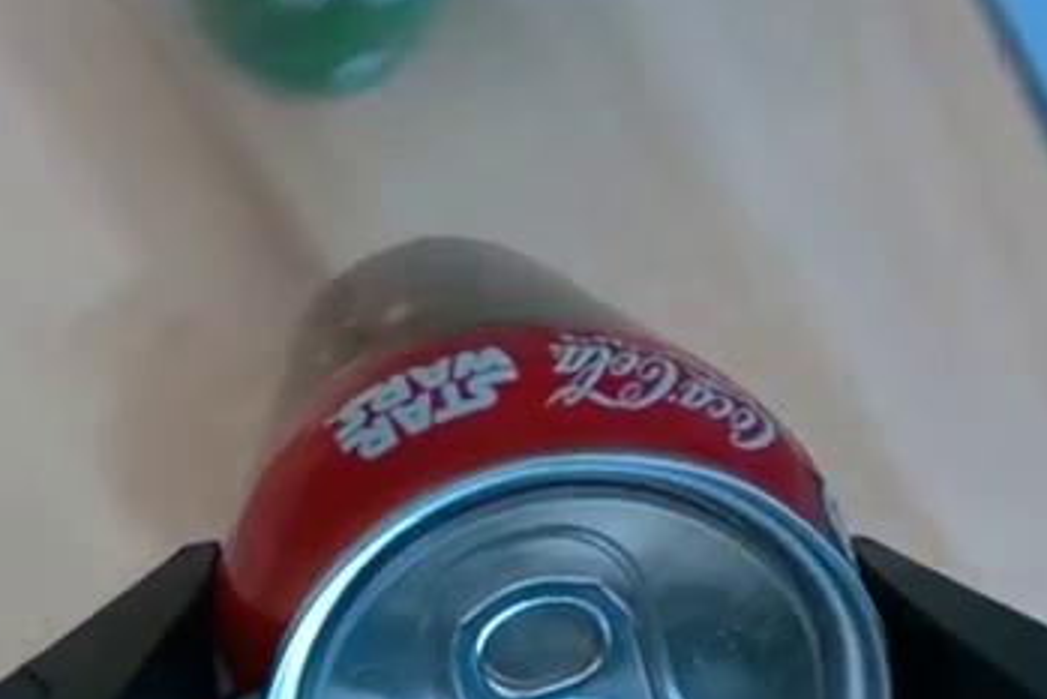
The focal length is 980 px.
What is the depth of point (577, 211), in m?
0.26
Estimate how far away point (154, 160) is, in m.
0.28
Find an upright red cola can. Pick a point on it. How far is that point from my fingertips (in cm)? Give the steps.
Where the fingertips would meet: at (523, 598), depth ≈ 10.9 cm
Upright red cola can: at (538, 643), depth ≈ 8.3 cm
Ahead = object depth − fingertip depth = 8.3 − 10.9 = -2.6 cm
Right of the fingertips ≈ -0.1 cm
Down from the fingertips ≈ -0.1 cm
Total distance = √(ahead² + right² + down²) = √((-2.6)² + (-0.1)² + (-0.1)²) = 2.6 cm
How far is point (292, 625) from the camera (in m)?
0.08
